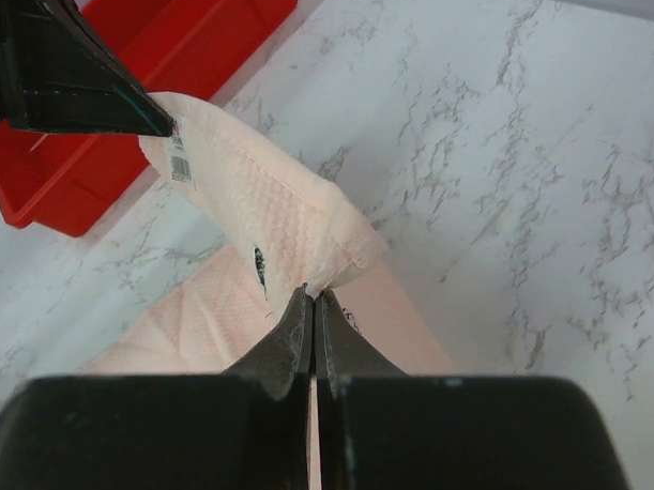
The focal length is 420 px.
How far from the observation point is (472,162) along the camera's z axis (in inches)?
13.33

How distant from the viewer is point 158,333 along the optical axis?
38.9 centimetres

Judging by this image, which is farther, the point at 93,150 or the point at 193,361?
the point at 93,150

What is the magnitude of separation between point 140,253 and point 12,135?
343mm

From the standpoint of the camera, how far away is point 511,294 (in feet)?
0.935

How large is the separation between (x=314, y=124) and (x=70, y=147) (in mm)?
385

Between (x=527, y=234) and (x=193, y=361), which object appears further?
(x=193, y=361)

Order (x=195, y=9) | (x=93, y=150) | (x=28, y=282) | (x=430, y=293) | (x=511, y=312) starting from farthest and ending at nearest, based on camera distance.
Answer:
1. (x=195, y=9)
2. (x=28, y=282)
3. (x=93, y=150)
4. (x=430, y=293)
5. (x=511, y=312)

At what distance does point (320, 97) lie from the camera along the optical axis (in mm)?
439

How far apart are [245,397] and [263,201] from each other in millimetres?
143

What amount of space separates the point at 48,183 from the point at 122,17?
33.9cm

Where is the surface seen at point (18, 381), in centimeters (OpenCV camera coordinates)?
(-32.6, 14.4, 43.5)

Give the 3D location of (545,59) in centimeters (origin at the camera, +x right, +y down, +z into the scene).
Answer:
(18.5, -15.8, 35.3)

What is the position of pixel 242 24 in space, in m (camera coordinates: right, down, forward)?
(-0.099, -0.258, 0.481)

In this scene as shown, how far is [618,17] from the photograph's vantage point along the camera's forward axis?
0.344 metres

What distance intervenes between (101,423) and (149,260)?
1.430 ft

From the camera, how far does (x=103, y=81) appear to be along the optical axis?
241 mm

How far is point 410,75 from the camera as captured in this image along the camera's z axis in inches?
15.89

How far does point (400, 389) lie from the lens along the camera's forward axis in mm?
34

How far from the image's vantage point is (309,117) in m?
0.433

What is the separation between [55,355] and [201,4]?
51.6 centimetres

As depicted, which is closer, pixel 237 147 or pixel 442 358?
pixel 237 147

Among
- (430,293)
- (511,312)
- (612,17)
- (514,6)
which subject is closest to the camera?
(511,312)
